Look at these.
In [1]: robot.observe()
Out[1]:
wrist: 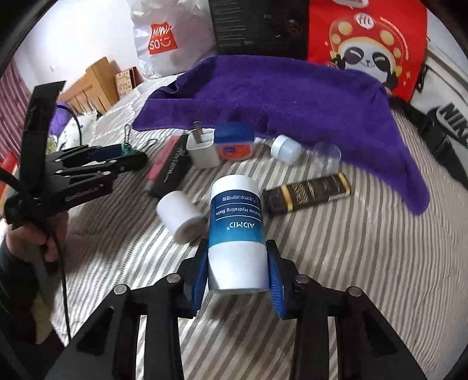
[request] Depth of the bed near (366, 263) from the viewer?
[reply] Looks like 10.8 cm.
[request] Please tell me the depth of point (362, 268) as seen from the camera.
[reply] Looks like 10.6 cm.
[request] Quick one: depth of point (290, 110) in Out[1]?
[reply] About 20.5 cm from the camera.
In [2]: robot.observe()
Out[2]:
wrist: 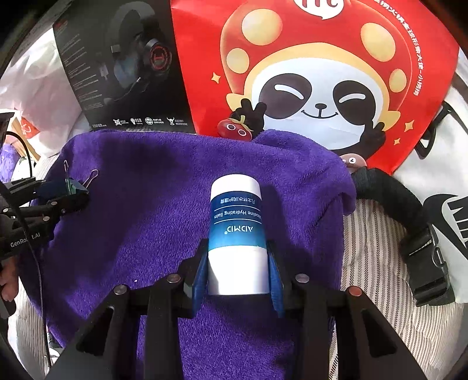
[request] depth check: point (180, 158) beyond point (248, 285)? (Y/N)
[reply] Y
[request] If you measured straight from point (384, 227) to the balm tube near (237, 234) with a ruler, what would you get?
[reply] approx 15.2 cm
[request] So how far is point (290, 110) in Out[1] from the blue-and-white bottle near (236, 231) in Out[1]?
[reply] About 18.3 cm apart.
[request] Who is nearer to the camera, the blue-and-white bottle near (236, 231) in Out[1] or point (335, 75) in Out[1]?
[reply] The blue-and-white bottle near (236, 231) in Out[1] is closest.
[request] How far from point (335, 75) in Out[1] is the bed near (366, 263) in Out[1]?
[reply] Roughly 29.7 cm.
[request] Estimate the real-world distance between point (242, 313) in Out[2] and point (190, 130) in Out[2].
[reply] They're about 19.1 cm apart.
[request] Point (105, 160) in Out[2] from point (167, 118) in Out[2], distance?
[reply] About 8.9 cm apart.
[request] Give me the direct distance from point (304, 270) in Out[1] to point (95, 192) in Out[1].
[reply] roughly 17.8 cm
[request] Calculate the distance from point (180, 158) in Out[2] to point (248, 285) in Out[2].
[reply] Straight line: 11.8 cm.
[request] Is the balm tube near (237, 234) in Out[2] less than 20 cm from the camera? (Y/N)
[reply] Y
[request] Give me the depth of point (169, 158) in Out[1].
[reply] About 17.1 cm.
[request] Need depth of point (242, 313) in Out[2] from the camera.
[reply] 10.3 cm from the camera.
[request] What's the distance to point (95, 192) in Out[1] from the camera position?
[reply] It's about 11.7 cm away.
